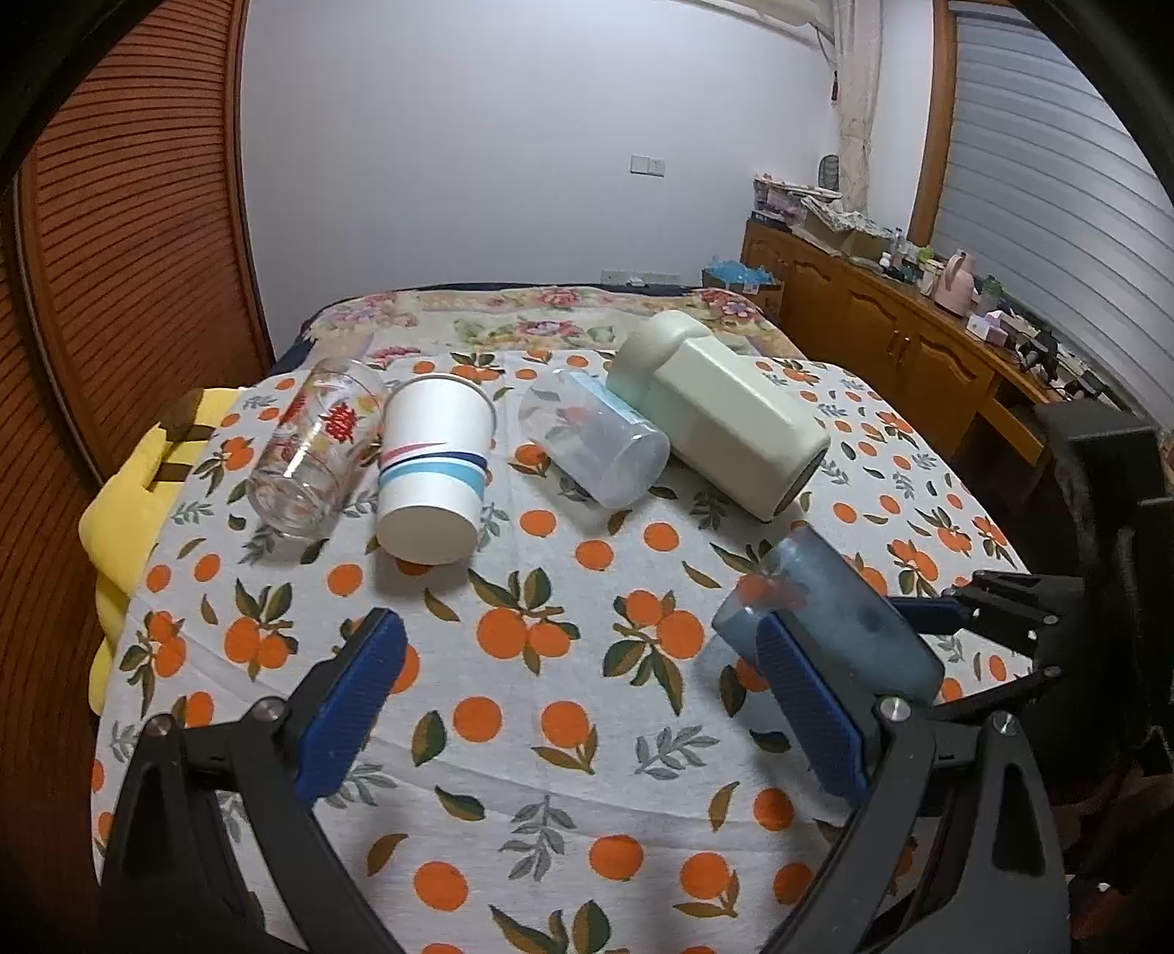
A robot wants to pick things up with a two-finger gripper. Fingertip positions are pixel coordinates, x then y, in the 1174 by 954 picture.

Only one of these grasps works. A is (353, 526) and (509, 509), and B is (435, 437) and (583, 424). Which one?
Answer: A

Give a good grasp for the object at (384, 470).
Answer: [[365, 473], [508, 467]]

